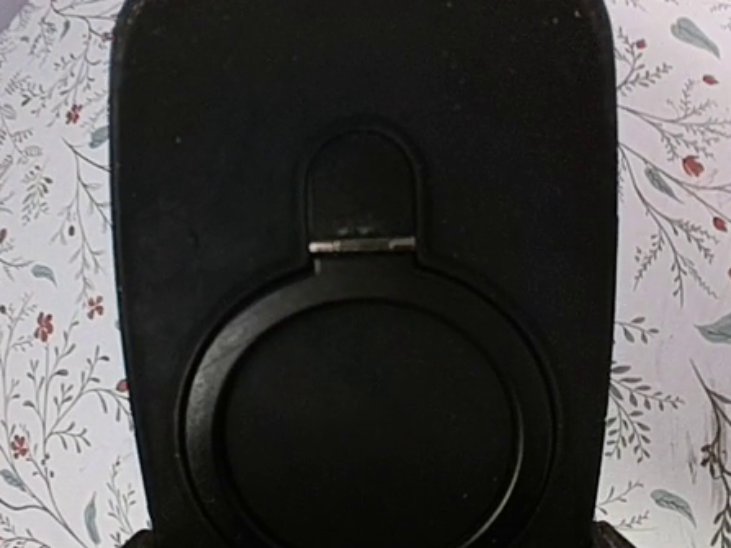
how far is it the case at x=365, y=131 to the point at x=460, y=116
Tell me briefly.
About 0.013 meters apart.
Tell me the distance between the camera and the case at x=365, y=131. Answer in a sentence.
The camera is 0.075 meters from the case at x=365, y=131.
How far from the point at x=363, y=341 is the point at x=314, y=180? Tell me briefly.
Approximately 0.023 meters.
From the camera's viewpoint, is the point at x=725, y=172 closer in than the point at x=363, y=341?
no
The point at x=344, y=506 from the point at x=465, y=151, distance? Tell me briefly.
Close to 0.054 meters.
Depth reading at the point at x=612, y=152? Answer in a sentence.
That's 0.076 meters.
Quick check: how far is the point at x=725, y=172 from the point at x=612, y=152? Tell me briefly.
0.200 meters
